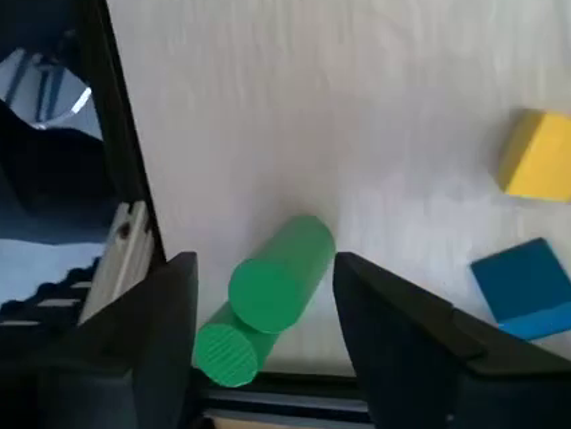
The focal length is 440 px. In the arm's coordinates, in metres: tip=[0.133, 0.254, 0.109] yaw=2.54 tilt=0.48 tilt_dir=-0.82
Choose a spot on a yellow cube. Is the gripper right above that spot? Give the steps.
Yellow cube: pixel (550, 156)
Going straight down, the gripper lands at: (358, 187)
Error right in the image ~ 0.070 m
Error up in the image ~ 0.021 m
Image right, in the arm's axes = (cos(yaw), sin(yaw)) = (cos(2.54), sin(2.54)) = (-0.824, 0.566)
Image up, in the arm's axes = (-sin(yaw), cos(yaw)) = (-0.566, -0.824)
Move = error right * image right + error up * image up = 0.070 * (-0.824, 0.566) + 0.021 * (-0.566, -0.824) = (-0.070, 0.022) m
Goal = tip + move = (0.133, 0.254) + (-0.070, 0.022) = (0.063, 0.276) m
Length of the move = sqrt((-0.070)**2 + 0.022**2) = 0.073 m
Lined up (within 0.02 m)? 0.073 >= 0.02, so no
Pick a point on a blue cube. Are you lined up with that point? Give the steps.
Blue cube: pixel (528, 287)
Going straight down, the gripper lands at: (358, 187)
Error right in the image ~ 0.072 m
Error up in the image ~ -0.032 m
Image right, in the arm's axes = (cos(yaw), sin(yaw)) = (cos(2.54), sin(2.54)) = (-0.824, 0.566)
Image up, in the arm's axes = (-sin(yaw), cos(yaw)) = (-0.566, -0.824)
Move = error right * image right + error up * image up = 0.072 * (-0.824, 0.566) + (-0.032) * (-0.566, -0.824) = (-0.041, 0.067) m
Goal = tip + move = (0.133, 0.254) + (-0.041, 0.067) = (0.092, 0.321) m
Length of the move = sqrt((-0.041)**2 + 0.067**2) = 0.079 m
Lined up (within 0.02 m)? 0.079 >= 0.02, so no
